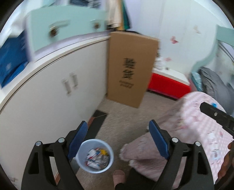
> Distance of the red storage box at column 168, row 84 from the lens? Use centimetres. Leave out the unit.
111.9
> What is the distance between the pale round bin at column 95, row 156 and the dark mat at column 97, row 121, measured point to point? Use centimetres. Leave out the unit.
40.0
> The white cabinet at column 51, row 95 and the pale round bin at column 95, row 156: which one is nearer to the camera?
white cabinet
> Tell me if the tall cardboard box at column 131, row 68 is nearer to the camera than 100 cm. Reply YES or NO.
YES
> What's the z-distance of the spot at column 133, row 62 from the camera? Use centimetres. Leave out the unit.
75.7
> What's the camera depth reading for the spot at column 127, row 98? Use centimetres. Leave out the unit.
106.6
> Is the dark mat at column 97, row 121 farther from the camera than the spot at column 106, row 156, or is it the other way around?
dark mat at column 97, row 121
